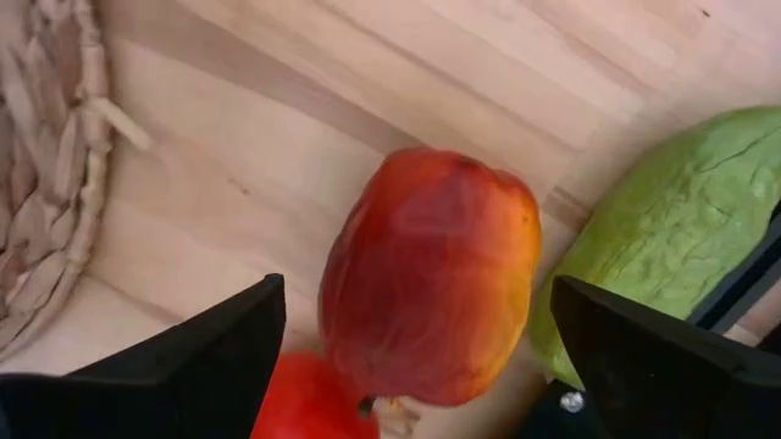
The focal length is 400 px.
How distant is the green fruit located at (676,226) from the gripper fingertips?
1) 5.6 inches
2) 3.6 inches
2)
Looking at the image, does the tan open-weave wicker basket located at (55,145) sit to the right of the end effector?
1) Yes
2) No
2)
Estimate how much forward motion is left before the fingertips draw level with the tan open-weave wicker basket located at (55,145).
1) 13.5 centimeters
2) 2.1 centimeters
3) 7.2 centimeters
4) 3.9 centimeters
3)
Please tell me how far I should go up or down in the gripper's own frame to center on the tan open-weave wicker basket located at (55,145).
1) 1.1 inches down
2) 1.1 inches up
2)
